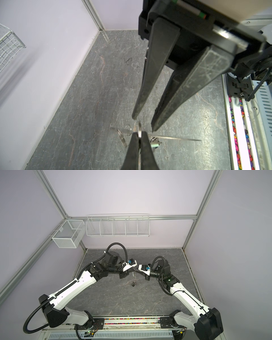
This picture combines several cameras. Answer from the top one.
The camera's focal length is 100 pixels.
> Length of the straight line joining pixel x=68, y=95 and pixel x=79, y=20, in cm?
About 42.9 centimeters, straight-line.
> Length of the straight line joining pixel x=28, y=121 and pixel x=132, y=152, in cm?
About 58.9 centimeters, straight-line.
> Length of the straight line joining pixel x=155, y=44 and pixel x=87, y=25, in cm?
About 74.2 centimeters, straight-line.
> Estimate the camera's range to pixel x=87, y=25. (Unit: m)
Roughly 0.635 meters from the viewpoint.
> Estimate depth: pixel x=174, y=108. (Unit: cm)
I'd say 7.5 centimeters.
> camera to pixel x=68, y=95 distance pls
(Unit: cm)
Roughly 50.1 centimeters from the viewpoint.
